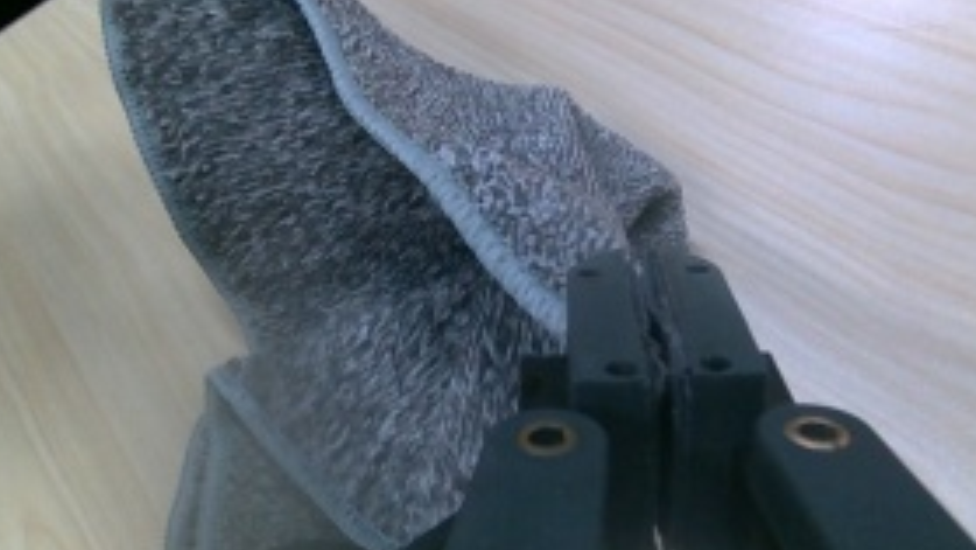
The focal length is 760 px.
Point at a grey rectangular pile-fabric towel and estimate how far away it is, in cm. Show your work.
Position in the image: (390, 190)
Edges: (191, 247), (678, 194)
Size in the image = sqrt((678 - 191)^2 + (247 - 194)^2) = 490 px
True size: about 14.3 cm
Depth = focal length * true size / size in the image = 760 * 14.3 / 490 = 22.2 cm
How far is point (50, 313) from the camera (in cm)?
31.8
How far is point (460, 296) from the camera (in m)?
0.226
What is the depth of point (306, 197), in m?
0.214
